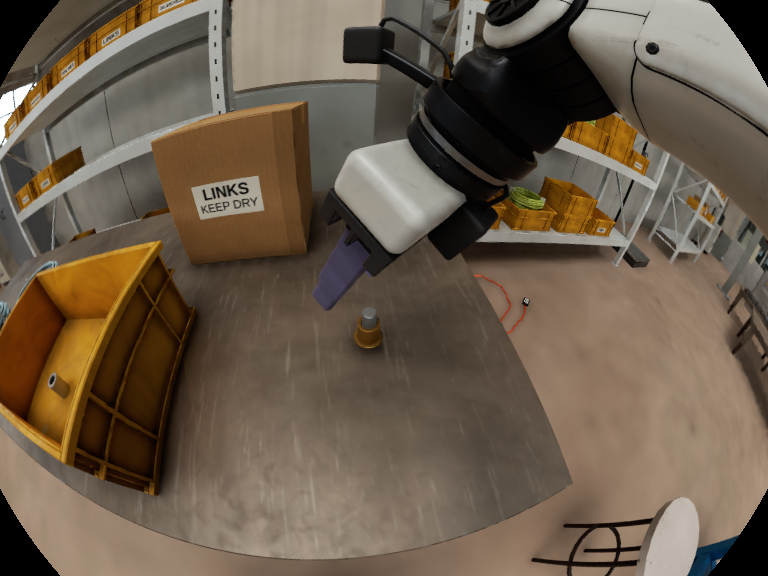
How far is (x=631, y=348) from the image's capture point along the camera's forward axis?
3.766 feet

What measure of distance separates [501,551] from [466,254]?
166.9cm

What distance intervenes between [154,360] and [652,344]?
248.6 cm

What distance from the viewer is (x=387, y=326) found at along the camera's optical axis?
1.227 feet

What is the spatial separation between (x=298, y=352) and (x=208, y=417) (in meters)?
0.153

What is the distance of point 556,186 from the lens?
1.418 m

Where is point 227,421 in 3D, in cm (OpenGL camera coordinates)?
(-18.8, -16.1, -24.6)

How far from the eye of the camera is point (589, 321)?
4.311 feet

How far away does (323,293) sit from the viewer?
23.4cm

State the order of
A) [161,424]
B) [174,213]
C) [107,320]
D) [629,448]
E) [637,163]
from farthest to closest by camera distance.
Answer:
[637,163] > [629,448] > [174,213] > [161,424] > [107,320]

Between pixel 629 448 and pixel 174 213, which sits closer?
pixel 174 213

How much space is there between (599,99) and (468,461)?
32.4 cm

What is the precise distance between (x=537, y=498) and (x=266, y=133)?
0.604 meters

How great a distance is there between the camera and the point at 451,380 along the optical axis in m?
0.315

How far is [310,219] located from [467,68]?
541 millimetres

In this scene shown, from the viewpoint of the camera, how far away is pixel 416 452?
0.246 metres

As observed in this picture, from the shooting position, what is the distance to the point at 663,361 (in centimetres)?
104.7

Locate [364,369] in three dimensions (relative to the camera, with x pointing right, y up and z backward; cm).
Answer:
(-2.5, -10.4, -32.1)

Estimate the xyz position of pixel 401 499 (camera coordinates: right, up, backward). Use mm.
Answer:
(18, -217, -206)

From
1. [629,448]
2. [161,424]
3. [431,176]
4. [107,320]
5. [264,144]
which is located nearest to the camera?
[431,176]

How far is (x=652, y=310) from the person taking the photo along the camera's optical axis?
142.8cm

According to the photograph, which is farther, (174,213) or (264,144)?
(174,213)

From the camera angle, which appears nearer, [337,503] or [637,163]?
[337,503]
